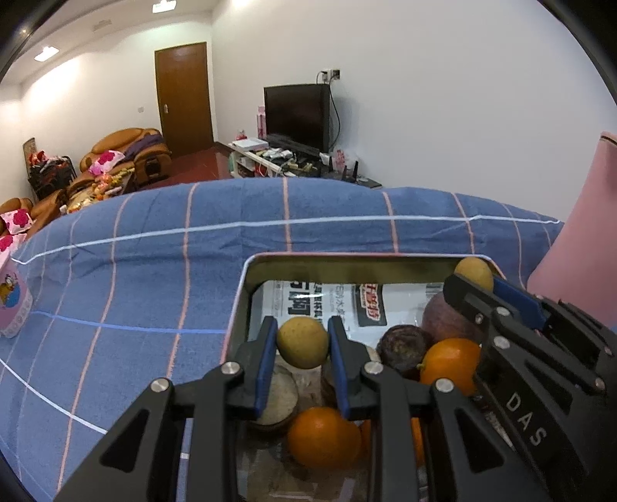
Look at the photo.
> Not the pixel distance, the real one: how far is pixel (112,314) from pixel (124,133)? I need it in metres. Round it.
3.89
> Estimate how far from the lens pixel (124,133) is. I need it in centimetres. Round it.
238
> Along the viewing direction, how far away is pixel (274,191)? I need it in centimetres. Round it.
20
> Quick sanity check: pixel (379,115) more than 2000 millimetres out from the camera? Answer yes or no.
No
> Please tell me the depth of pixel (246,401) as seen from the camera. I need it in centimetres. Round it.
7
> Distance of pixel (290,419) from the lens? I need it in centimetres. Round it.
10
